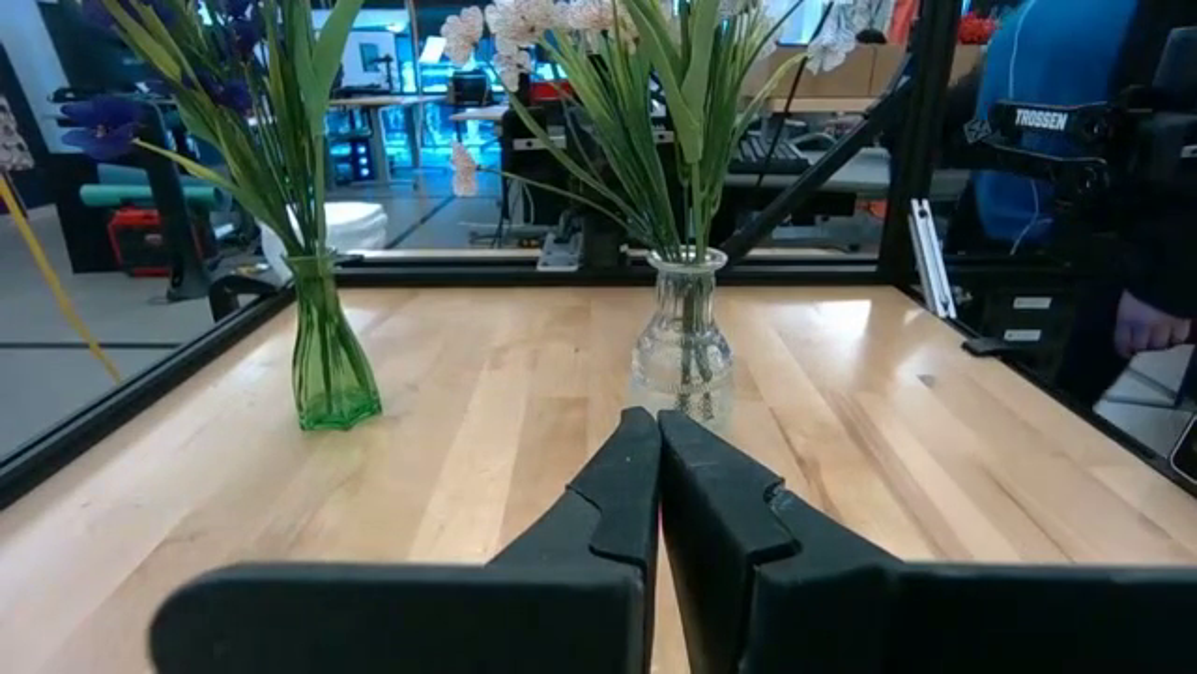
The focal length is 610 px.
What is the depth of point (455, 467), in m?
0.399
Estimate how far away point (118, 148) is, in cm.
26.9
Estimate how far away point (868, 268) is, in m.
0.754
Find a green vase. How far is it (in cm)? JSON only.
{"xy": [333, 384], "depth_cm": 43.6}
